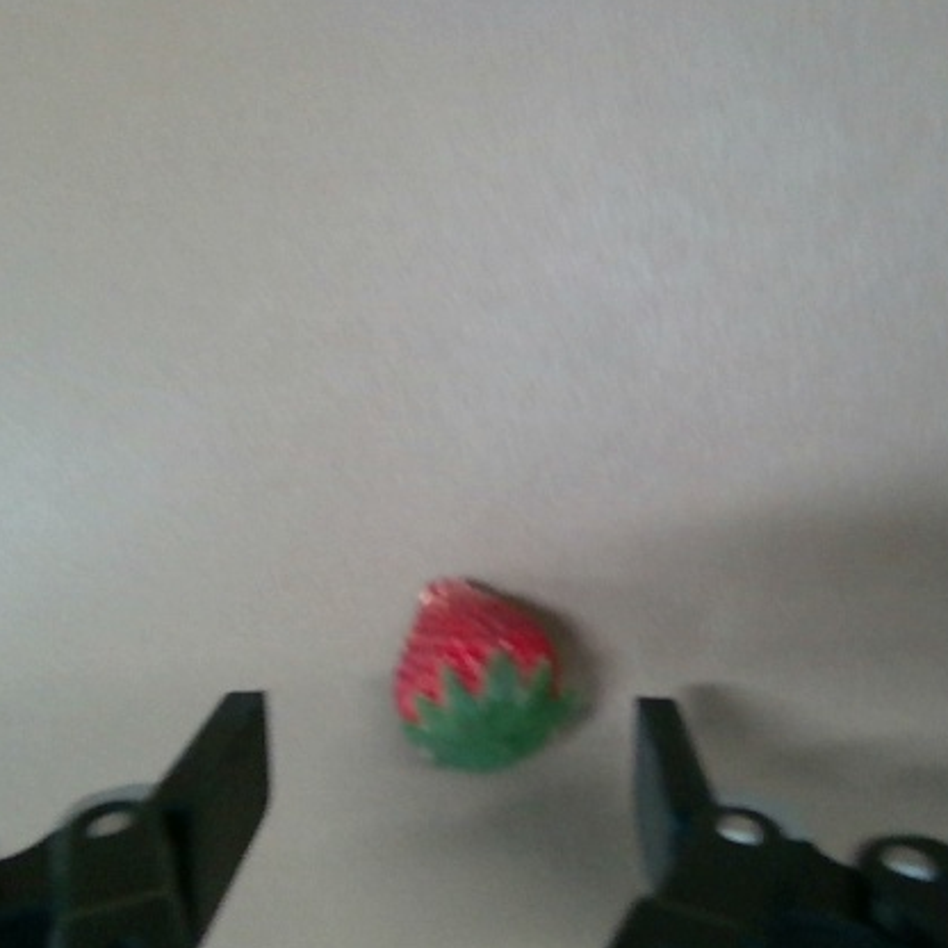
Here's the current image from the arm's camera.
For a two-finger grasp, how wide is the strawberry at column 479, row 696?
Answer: 4 centimeters.
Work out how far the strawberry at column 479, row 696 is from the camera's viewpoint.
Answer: 17 centimeters.
